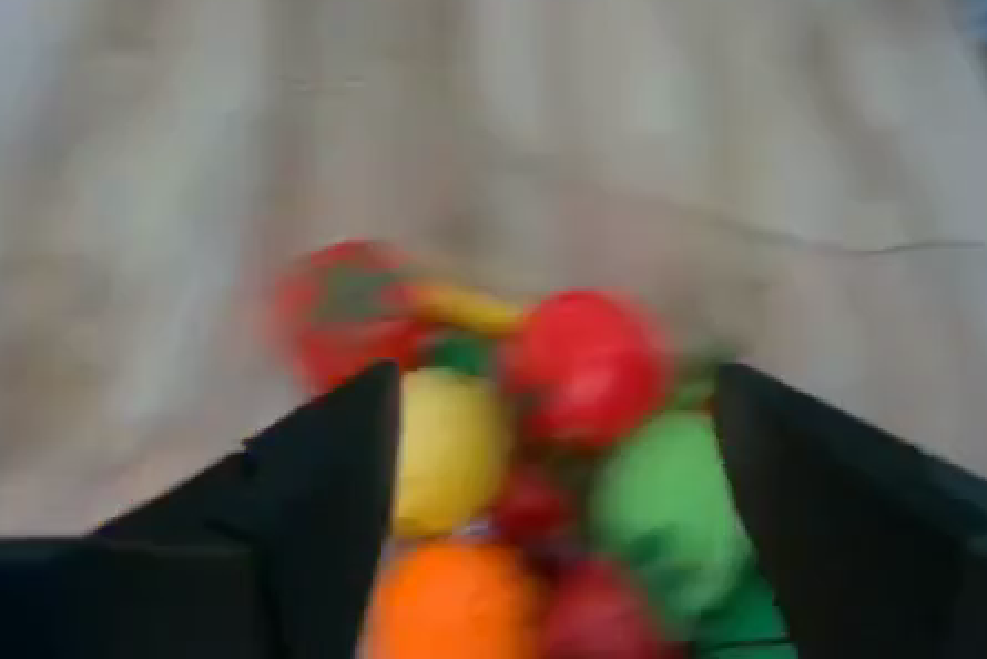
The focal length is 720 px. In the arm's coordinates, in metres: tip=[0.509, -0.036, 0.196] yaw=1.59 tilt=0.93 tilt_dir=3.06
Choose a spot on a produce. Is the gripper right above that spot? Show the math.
Produce: pixel (451, 453)
Going straight down, the gripper lands at: (469, 564)
Offset right in the picture: about -0.008 m
Offset up in the picture: about 0.030 m
Picture right, in the arm's axes = (cos(yaw), sin(yaw)) = (cos(1.59), sin(1.59)) = (-0.019, 1.000)
Picture up, in the arm's axes = (-sin(yaw), cos(yaw)) = (-1.000, -0.019)
Move = offset right * picture right + offset up * picture up = -0.008 * (-0.019, 1.000) + 0.030 * (-1.000, -0.019) = (-0.030, -0.009) m
New position = tip + move = (0.509, -0.036) + (-0.030, -0.009) = (0.479, -0.045) m
Length of the move = sqrt((-0.030)^2 + (-0.009)^2) = 0.031 m
Lined up (within 0.02 m)? 0.031 >= 0.02, so no
